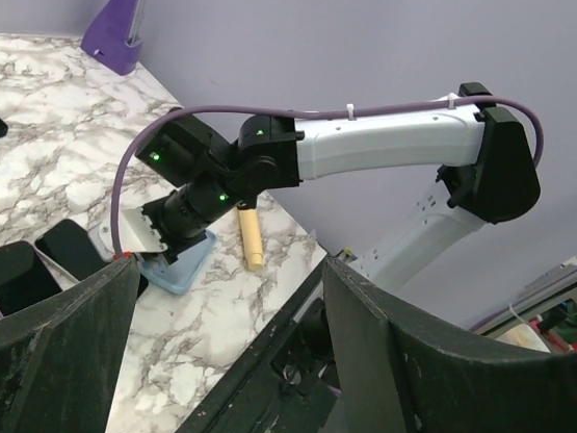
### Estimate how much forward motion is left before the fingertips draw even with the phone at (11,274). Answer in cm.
16.4 centimetres.

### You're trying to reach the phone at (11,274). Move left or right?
Left.

